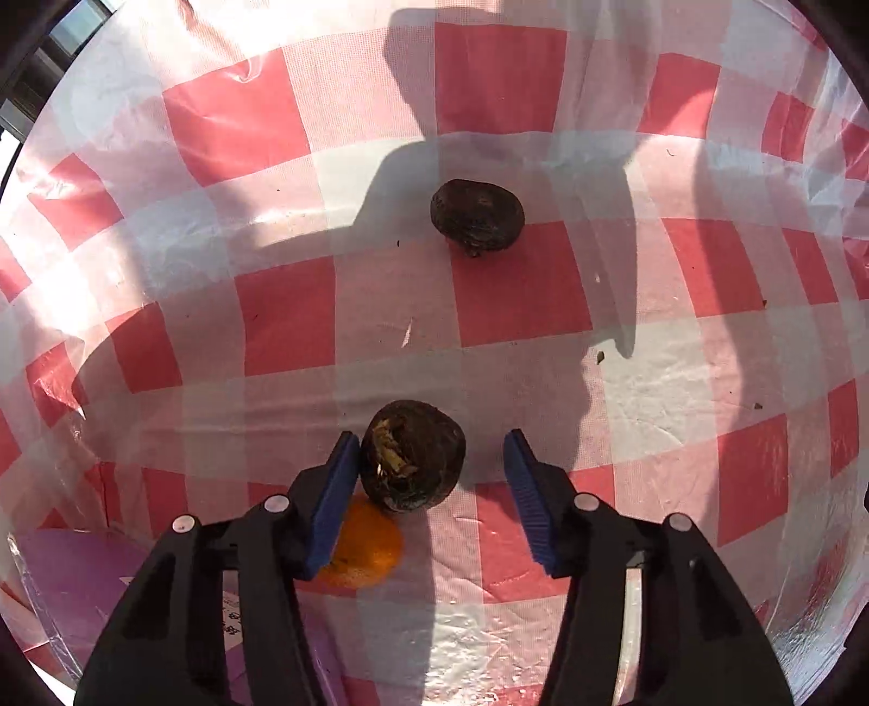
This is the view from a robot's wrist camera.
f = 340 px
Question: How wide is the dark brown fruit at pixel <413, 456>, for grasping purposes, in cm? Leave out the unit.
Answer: 3.7

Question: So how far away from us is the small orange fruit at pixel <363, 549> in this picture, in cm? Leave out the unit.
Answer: 9.8

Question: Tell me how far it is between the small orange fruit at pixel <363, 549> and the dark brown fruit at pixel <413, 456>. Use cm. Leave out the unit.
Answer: 3.7

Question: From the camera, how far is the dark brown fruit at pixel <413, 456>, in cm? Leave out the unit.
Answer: 11.0

